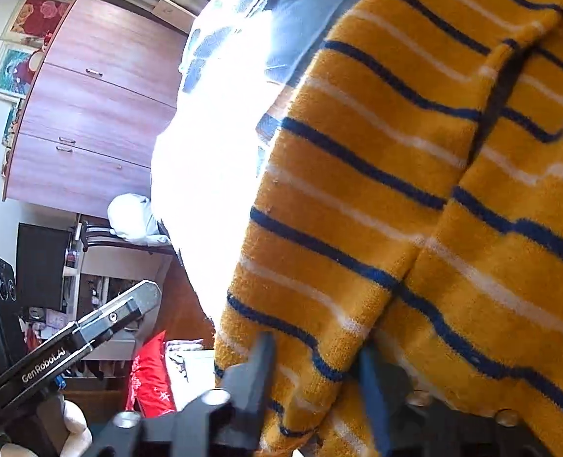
[request] How far is the spot at pixel (162,422) from the spot at pixel (258,374) in centimeters? Roughly is fine. Number only.
[reply] 4
[request] How far is the spot at pixel (191,212) from the spot at pixel (141,128) in centimeters? Roughly is fine. Number only.
[reply] 166
[request] How far is the spot at pixel (492,37) from the spot at pixel (195,112) in centimeters? Roughly is fine. Number only.
[reply] 28
[request] Need depth of the spot at pixel (195,112) from the camera. (in centimeters) Roughly is fine. Number only.
[reply] 30
